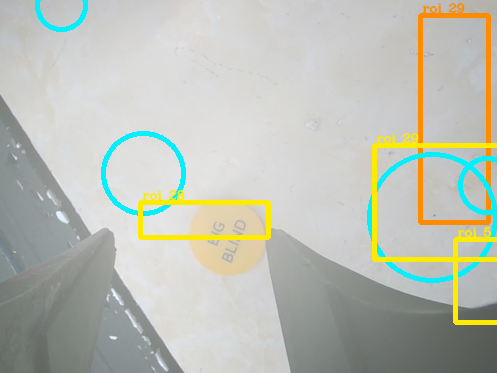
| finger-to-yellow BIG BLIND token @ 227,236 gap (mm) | 65 |
